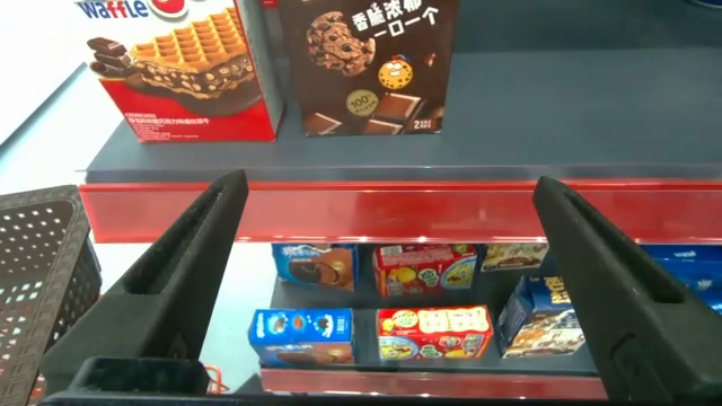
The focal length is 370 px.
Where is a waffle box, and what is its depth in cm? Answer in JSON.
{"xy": [182, 61], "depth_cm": 18.6}
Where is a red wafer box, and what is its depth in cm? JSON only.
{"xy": [432, 333], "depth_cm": 44.8}
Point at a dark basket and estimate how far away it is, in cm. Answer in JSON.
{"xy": [46, 243], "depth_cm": 29.8}
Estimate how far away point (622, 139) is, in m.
0.220
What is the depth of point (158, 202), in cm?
20.9
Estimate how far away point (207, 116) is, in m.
0.209
